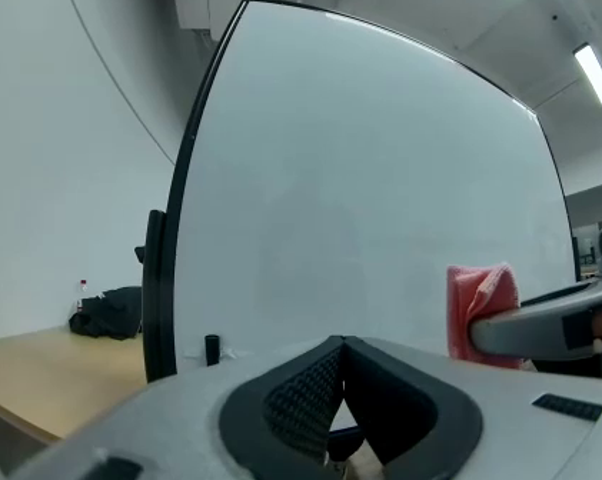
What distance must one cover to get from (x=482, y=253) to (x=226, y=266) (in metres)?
0.471

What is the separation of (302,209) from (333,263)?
90mm

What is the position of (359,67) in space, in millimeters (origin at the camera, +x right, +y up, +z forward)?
(112, 372, 376)

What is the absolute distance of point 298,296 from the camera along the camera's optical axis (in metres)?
0.288

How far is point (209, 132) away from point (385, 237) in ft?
1.043

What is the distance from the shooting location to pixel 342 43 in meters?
0.383

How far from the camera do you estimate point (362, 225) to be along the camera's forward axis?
1.042 feet

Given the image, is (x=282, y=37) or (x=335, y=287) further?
(x=282, y=37)

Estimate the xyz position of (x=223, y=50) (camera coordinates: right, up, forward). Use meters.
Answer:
(-0.163, 0.358, 0.332)

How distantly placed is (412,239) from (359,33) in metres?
0.531

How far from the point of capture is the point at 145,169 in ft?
5.205

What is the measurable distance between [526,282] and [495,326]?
20.86 inches

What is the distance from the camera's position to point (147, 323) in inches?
9.56

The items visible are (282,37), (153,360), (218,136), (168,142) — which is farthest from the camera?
(168,142)

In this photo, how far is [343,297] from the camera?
296 millimetres

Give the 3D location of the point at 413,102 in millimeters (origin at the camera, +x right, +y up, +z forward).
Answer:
(240, 310, 385)

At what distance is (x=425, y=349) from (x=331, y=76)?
20.94 inches

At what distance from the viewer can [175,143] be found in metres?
1.983

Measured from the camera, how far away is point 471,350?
104 mm

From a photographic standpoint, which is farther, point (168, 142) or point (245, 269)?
point (168, 142)

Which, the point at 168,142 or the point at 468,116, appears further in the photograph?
the point at 168,142

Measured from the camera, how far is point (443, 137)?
1.251 feet

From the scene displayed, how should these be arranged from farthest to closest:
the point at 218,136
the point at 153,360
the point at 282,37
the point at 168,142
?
the point at 168,142
the point at 282,37
the point at 218,136
the point at 153,360
